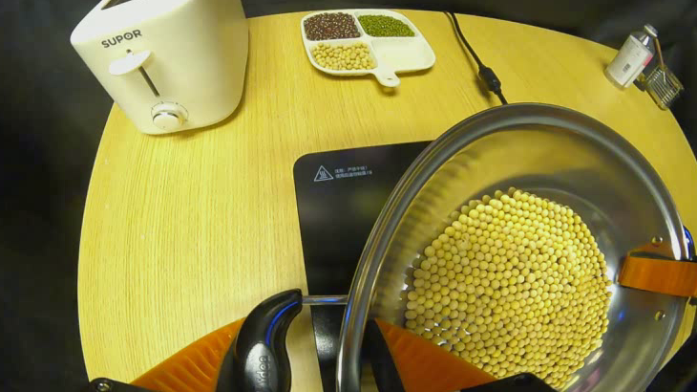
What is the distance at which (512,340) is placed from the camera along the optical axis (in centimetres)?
17.3

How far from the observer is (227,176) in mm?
253

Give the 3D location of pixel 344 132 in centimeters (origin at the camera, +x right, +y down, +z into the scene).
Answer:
(-0.3, -6.6, 27.2)

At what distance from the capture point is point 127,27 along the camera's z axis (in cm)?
14.2

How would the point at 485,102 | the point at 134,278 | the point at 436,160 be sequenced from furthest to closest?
the point at 485,102
the point at 134,278
the point at 436,160

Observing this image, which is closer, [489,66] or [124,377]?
[124,377]

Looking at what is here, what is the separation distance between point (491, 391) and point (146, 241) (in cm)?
27.6

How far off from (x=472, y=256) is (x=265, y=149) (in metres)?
0.198

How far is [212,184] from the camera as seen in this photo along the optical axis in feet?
0.820

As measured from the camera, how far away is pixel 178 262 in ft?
0.718

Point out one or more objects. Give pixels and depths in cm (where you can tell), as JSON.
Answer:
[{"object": "pale wooden table", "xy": [176, 226], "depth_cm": 23.2}, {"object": "round stainless-steel pot", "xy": [520, 178]}, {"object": "cream toaster", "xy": [166, 40]}, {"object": "flat black induction cooktop", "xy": [348, 216]}]

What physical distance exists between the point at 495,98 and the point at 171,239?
1.181 ft

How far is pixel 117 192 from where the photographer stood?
0.823 ft

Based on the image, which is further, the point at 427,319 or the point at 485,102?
the point at 485,102

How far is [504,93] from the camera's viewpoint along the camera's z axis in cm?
29.7

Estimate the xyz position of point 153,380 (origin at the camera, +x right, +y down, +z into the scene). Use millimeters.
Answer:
(-67, 77, 74)

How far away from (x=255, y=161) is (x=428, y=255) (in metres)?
0.171

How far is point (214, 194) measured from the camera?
0.245 meters
